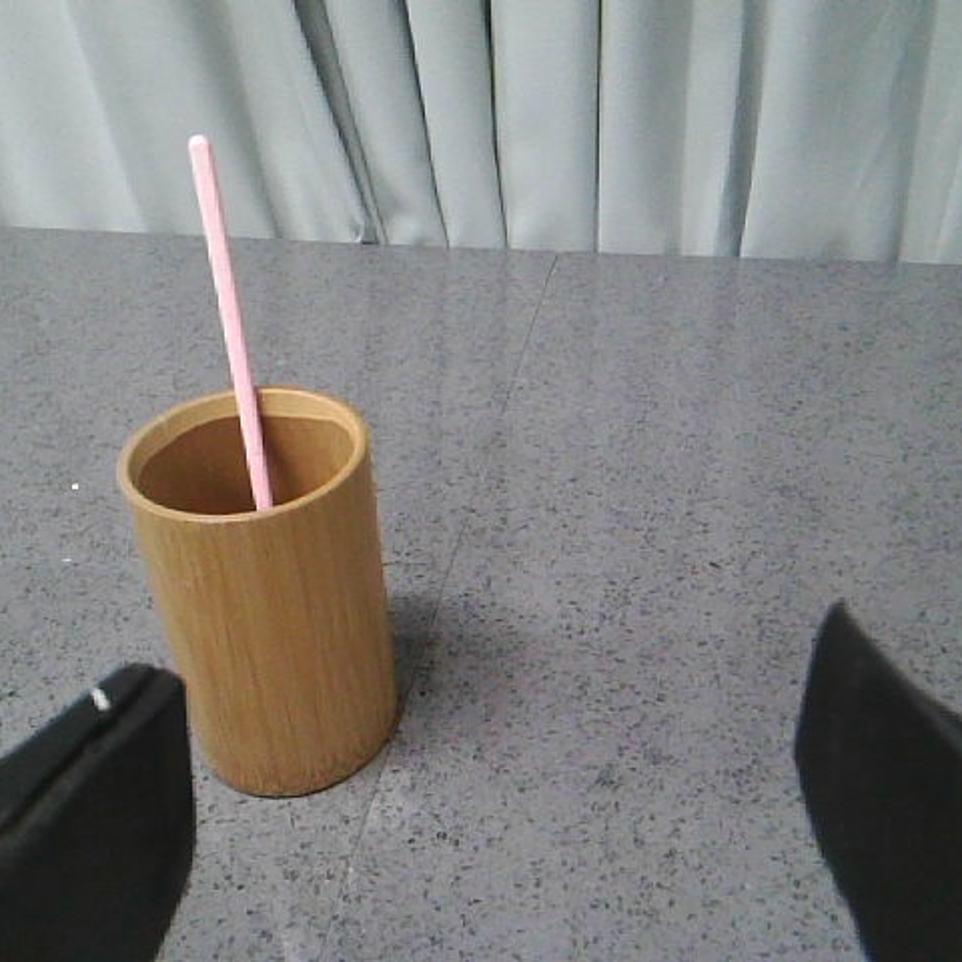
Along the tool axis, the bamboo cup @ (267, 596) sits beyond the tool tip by 7.1 inches.
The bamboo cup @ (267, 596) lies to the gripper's left.
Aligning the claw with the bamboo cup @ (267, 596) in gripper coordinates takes 2.7 inches to the left and 3.2 inches down.
